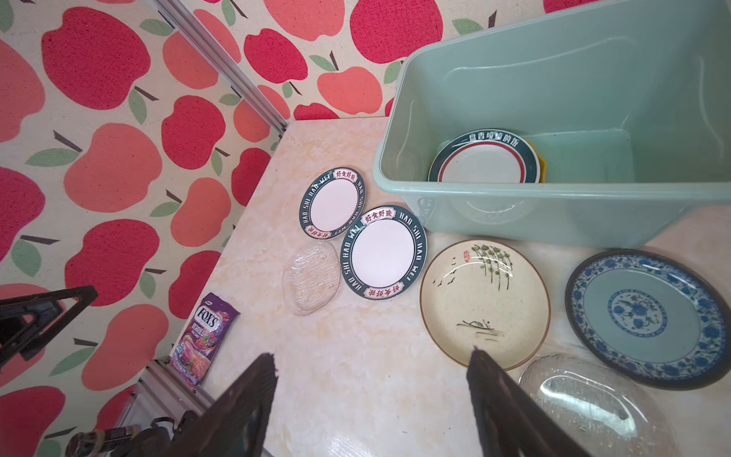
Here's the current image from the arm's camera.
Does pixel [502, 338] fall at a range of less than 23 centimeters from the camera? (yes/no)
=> no
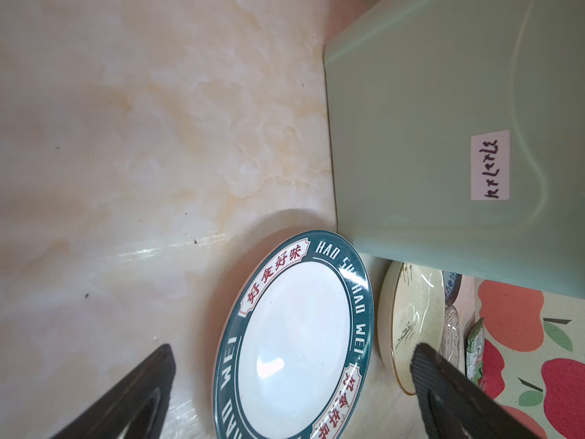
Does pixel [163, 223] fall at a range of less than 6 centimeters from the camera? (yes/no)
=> no
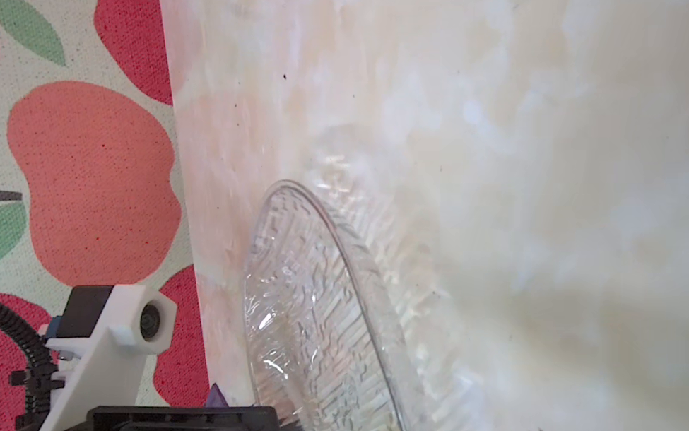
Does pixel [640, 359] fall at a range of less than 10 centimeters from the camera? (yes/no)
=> yes
